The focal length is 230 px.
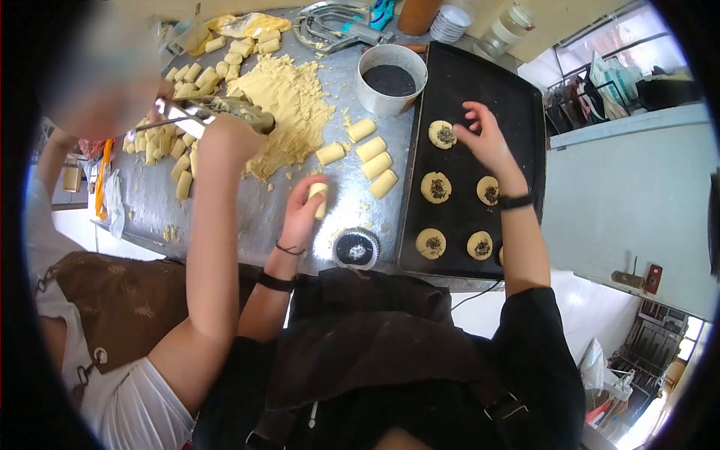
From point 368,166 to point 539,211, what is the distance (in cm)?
48.3

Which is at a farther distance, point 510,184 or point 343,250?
point 343,250

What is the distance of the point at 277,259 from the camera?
37.3cm

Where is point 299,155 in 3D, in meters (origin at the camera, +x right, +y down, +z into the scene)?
(-0.173, -0.156, 0.487)

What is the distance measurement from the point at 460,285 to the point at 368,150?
0.411 metres

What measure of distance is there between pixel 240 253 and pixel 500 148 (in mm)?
600

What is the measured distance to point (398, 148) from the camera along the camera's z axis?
53.2cm

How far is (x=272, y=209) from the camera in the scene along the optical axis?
508 millimetres

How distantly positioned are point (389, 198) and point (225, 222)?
39.1 centimetres

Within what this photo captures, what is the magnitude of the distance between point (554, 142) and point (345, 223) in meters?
1.670

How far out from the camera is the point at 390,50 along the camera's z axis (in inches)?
16.28

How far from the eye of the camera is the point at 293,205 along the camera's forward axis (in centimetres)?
39.4

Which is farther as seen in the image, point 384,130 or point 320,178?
point 384,130

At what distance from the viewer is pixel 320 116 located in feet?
1.601

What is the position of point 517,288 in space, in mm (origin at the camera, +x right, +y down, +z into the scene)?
(230, 103, 315)

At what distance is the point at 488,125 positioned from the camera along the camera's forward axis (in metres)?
0.326

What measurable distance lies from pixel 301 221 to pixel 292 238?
0.114ft

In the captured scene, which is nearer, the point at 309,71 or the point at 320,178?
the point at 320,178

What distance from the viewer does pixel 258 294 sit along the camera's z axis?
356 mm

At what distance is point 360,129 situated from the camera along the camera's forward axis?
18.96 inches

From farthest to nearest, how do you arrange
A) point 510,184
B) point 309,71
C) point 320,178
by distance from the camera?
point 309,71
point 320,178
point 510,184

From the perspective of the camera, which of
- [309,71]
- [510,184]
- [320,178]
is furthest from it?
[309,71]

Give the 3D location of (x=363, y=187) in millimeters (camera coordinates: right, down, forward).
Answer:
(-30, -86, 529)
